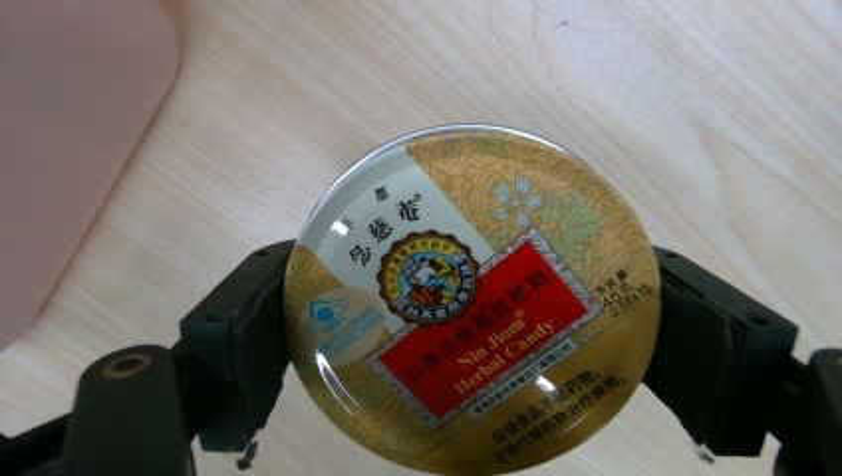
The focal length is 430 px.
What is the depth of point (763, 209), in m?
0.148
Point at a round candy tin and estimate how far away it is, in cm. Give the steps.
Location: (471, 292)
Opposite edges: (284, 299), (658, 299)
Span in pixels = 658 - 284 = 374 px
Actual span ≈ 6.2 cm
Depth = focal length · actual span / span in pixels = 430 · 6.2 / 374 = 7.1 cm
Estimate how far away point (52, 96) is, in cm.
9.6
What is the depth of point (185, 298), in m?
0.159
